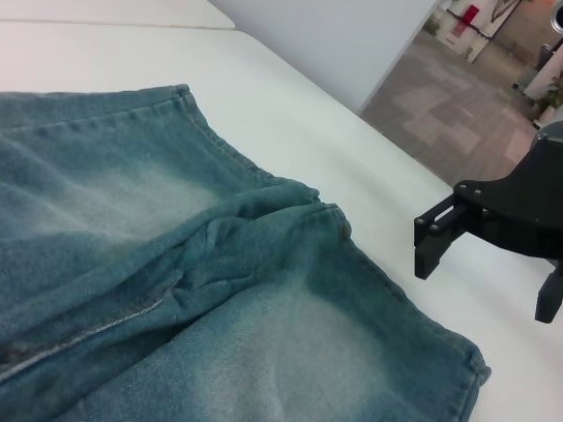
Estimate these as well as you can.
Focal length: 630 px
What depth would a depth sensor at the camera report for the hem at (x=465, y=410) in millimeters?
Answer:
401 millimetres
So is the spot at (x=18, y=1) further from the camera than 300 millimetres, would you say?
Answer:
Yes
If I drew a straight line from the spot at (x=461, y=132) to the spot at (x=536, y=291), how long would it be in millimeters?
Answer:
3757 millimetres
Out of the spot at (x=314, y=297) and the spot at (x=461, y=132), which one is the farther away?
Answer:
The spot at (x=461, y=132)
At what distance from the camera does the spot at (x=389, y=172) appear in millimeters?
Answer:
734 millimetres
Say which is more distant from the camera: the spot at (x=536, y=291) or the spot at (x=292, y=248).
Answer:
The spot at (x=536, y=291)
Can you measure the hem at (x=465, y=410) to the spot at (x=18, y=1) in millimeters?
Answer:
485 millimetres
